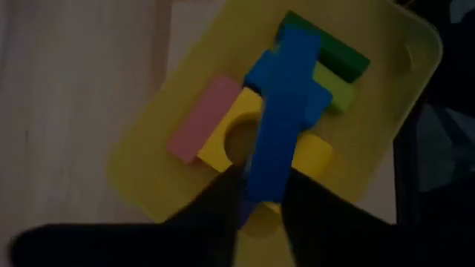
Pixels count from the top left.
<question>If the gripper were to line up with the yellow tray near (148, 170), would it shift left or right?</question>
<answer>left</answer>
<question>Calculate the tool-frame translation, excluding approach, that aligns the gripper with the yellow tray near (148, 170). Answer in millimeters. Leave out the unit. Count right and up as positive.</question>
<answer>-83, -37</answer>
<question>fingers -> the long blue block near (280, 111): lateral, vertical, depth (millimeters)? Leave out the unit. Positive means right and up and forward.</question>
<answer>+4, +35, -15</answer>
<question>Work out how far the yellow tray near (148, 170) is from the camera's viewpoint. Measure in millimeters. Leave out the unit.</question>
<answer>193</answer>
